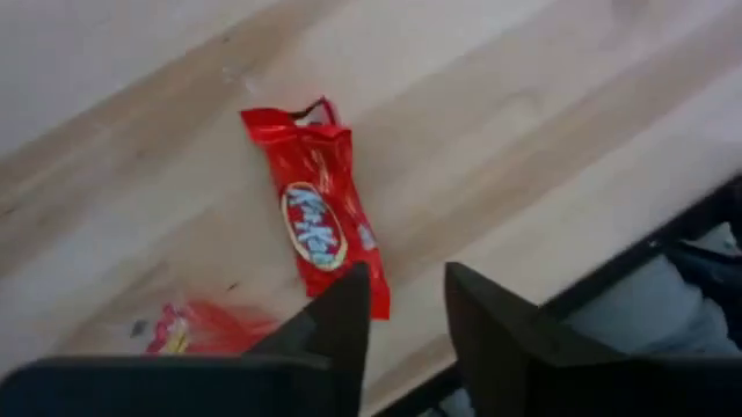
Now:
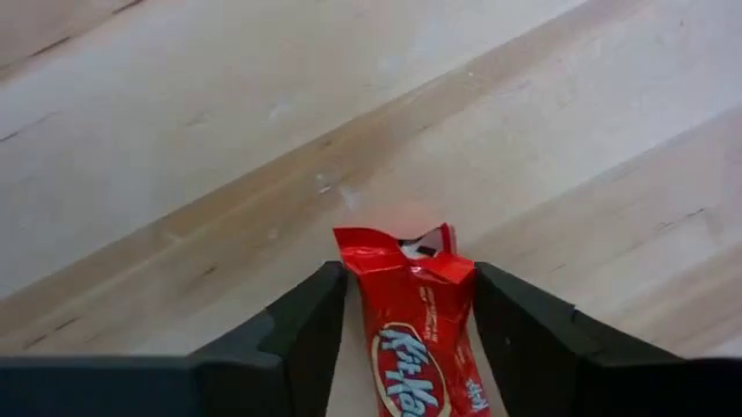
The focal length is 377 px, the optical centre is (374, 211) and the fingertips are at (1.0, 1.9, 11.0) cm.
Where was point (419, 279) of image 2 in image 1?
[310, 143]
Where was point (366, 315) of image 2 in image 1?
[274, 177]
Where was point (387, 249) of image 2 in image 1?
[284, 124]
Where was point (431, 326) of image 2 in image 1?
[324, 181]
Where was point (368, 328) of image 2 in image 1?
[276, 184]
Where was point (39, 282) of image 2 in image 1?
out of view
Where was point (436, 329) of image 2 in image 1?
[328, 183]
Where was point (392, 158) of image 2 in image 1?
[283, 51]
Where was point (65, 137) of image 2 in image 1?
out of view
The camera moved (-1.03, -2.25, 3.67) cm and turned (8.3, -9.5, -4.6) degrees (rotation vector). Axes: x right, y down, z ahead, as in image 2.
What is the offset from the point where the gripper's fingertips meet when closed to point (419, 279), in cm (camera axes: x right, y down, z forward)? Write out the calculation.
Same point in image 1: (310, 143)
Lens distortion: small
Corrected for the turn = (310, 143) rotated by (-8.3, 9.5, 4.6) degrees = (377, 197)
Parallax in y = 197 − 279 = -82 px
Pixels from centre = 197 − 211 = -14 px
Depth = (focal length × move down − pixels from centre × move ahead) ÷ parallax = (377 × (-2.25) − (-14) × 3.67) ÷ (-82) = (-848.25 − (-51.38)) ÷ (-82) = -796.87 ÷ (-82) = 9.7 cm
Right of the camera = (x − centre x) × depth ÷ focal length = (419 − 374) × 9.7 ÷ 377 = 1.2 cm
Down from the camera = (y − centre y) × depth ÷ focal length = (279 − 211) × 9.7 ÷ 377 = 1.7 cm
Offset = (right, down, depth) − fingertips = (1.2, 1.7, 9.7) − (1.0, 1.9, 11.0) = (0.2, -0.2, -1.3) cm
Between the fingers? yes
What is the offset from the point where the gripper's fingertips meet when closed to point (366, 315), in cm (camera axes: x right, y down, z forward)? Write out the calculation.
Same point in image 1: (274, 177)
Lens distortion: small
Corrected for the turn = (274, 177) rotated by (-8.3, 9.5, 4.6) degrees = (340, 227)
Parallax in y = 227 − 315 = -88 px
Pixels from centre = 227 − 211 = 16 px
Depth = (focal length × move down − pixels from centre × move ahead) ÷ parallax = (377 × (-2.25) − 16 × 3.67) ÷ (-88) = (-848.25 − 58.72) ÷ (-88) = -906.97 ÷ (-88) = 10.3 cm
Right of the camera = (x − centre x) × depth ÷ focal length = (366 − 374) × 10.3 ÷ 377 = -0.2 cm
Down from the camera = (y − centre y) × depth ÷ focal length = (315 − 211) × 10.3 ÷ 377 = 2.8 cm
Offset = (right, down, depth) − fingertips = (-0.2, 2.8, 10.3) − (1.0, 1.9, 11.0) = (-1.2, 0.9, -0.7) cm
Between the fingers? yes
